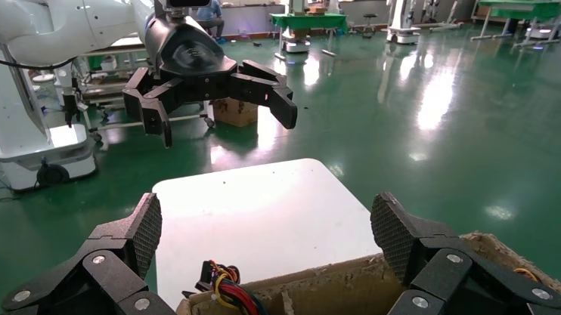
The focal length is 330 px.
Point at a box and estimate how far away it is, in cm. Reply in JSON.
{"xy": [234, 112], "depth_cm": 326.4}
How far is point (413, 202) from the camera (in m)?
2.081
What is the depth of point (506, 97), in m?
3.575
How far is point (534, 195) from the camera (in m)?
2.093
